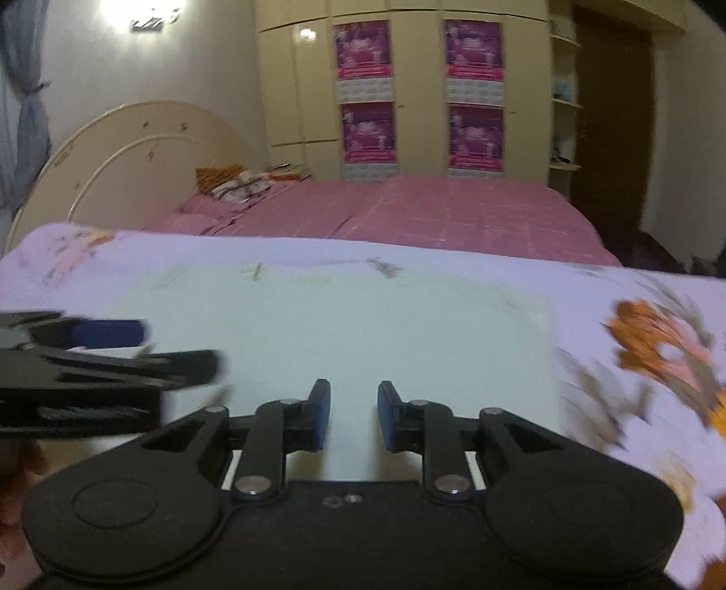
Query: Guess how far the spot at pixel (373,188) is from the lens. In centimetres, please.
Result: 168.3 centimetres.
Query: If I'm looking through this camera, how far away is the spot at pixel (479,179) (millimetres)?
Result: 1674 millimetres.
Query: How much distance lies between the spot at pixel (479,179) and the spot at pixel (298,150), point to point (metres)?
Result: 1.374 metres.
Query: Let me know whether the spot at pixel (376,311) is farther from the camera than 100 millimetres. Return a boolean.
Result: True
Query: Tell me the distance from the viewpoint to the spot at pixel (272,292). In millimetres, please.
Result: 277 millimetres.
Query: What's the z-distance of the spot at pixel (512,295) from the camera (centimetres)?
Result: 26.4 centimetres.
